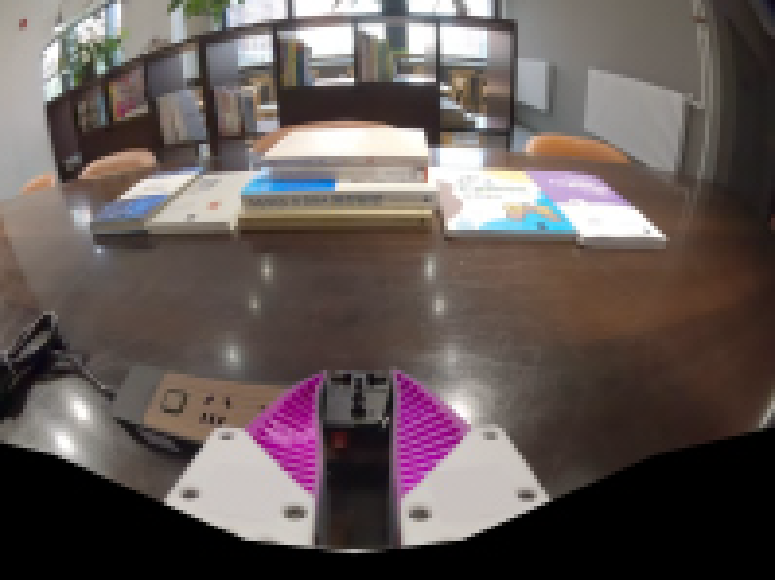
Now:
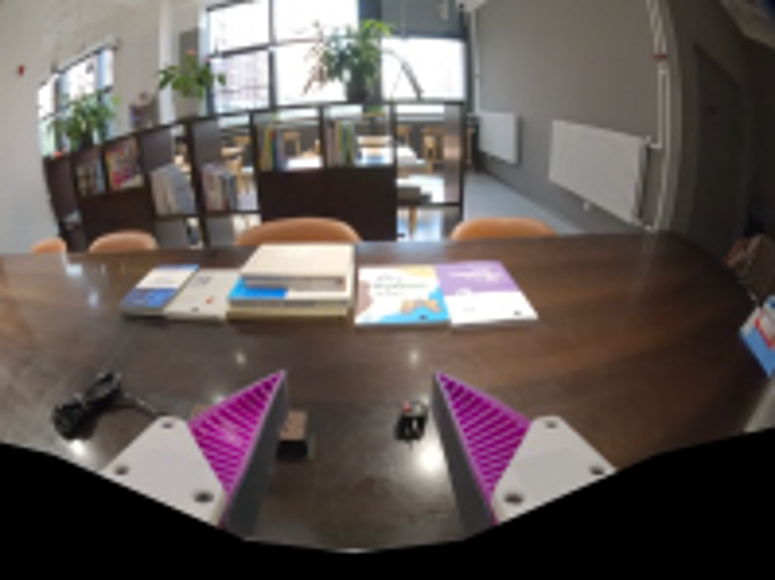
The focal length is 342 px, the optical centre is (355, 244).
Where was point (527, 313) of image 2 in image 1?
[656, 233]
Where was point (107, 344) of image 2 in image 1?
[64, 275]
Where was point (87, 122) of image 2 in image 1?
[90, 55]
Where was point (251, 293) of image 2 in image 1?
[278, 187]
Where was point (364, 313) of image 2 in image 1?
[456, 217]
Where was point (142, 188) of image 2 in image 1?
[148, 117]
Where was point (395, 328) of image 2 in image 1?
[505, 240]
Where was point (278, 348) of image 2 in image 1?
[324, 267]
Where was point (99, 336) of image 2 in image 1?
[59, 266]
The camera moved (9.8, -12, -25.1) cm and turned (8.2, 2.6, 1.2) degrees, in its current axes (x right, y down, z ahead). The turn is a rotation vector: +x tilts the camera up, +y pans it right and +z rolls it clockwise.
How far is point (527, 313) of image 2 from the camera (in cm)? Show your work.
In image 1: (656, 233)
Lens distortion: too large to triangulate
Estimated depth ≈ 65.6 cm
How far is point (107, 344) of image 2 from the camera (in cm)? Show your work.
In image 1: (64, 275)
Lens distortion: too large to triangulate
Estimated depth ≈ 60.7 cm
